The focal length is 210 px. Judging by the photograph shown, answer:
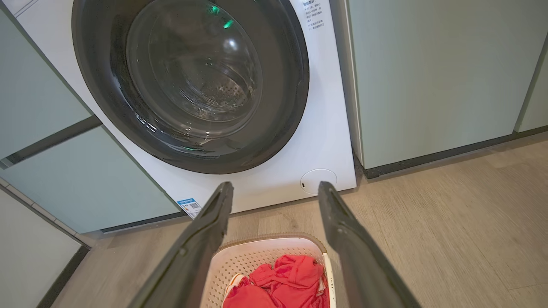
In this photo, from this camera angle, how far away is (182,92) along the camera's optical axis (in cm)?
51.6

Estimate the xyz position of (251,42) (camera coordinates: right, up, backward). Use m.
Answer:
(-0.038, 0.219, -0.415)

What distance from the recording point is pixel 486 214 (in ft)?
1.651

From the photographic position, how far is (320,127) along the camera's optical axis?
542 mm

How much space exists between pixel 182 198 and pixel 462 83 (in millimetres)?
861

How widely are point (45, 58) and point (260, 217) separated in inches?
27.94

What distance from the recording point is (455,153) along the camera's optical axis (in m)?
0.619

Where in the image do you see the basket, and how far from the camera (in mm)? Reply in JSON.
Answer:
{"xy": [257, 257], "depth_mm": 534}

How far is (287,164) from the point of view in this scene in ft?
2.019

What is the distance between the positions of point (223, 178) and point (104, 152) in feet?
1.176

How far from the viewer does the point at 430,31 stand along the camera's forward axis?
424mm

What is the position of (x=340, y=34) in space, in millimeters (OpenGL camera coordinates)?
(146, 251, -441)

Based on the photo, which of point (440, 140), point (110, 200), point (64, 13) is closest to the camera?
point (64, 13)

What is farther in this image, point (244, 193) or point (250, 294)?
point (244, 193)

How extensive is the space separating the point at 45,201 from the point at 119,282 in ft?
1.407

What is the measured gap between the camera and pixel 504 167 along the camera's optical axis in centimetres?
58.0

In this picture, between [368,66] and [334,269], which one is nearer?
[368,66]

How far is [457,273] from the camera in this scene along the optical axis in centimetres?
43.5
